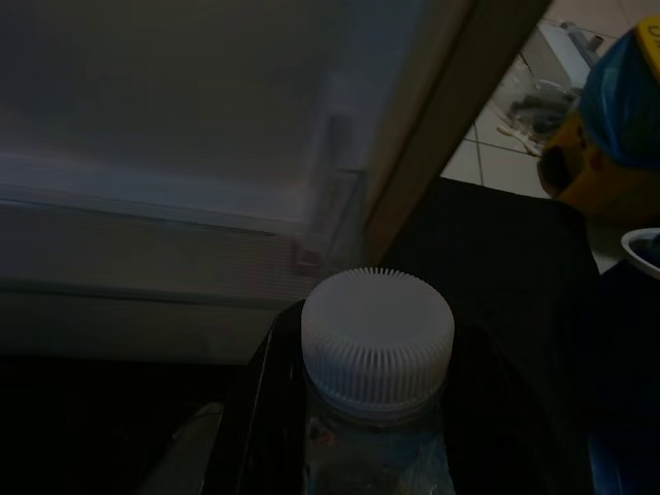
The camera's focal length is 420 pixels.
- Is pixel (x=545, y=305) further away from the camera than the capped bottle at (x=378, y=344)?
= yes
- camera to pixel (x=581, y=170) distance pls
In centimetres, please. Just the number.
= 54.3
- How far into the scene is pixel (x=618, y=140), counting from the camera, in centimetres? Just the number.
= 48.0
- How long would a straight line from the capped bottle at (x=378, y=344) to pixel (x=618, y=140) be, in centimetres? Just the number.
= 54.1
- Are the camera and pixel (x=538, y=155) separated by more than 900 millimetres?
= no
